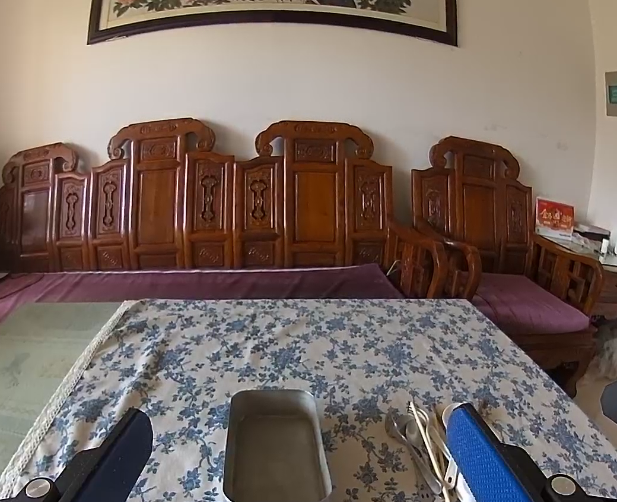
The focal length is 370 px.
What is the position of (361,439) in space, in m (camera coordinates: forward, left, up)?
(0.476, -0.079, -0.271)

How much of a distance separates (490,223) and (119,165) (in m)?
1.794

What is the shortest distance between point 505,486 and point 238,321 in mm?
797

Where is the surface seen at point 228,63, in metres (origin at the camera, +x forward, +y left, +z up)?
(1.496, 0.353, 0.874)

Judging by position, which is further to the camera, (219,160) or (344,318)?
(219,160)

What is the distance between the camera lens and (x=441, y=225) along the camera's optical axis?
5.401 ft

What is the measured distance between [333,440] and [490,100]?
180.2 centimetres

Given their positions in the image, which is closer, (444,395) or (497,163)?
(444,395)

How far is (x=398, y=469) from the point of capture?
41.8 centimetres

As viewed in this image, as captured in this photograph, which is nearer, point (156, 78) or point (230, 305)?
point (230, 305)

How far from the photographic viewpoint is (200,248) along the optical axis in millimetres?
1556

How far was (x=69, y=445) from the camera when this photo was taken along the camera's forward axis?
1.303 feet

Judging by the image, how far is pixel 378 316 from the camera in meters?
0.885

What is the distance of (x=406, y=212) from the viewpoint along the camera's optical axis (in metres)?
1.709

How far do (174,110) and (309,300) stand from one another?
115.2 cm

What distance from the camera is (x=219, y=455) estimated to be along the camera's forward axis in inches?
16.93

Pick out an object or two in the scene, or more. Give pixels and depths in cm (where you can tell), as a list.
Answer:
- glass-topped table (3, 378)
- carved wooden sofa (205, 234): 155.6 cm
- tablecloth (300, 353): 70.4 cm
- empty grey metal tin (276, 461): 42.7 cm

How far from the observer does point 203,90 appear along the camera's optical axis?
1.516 meters
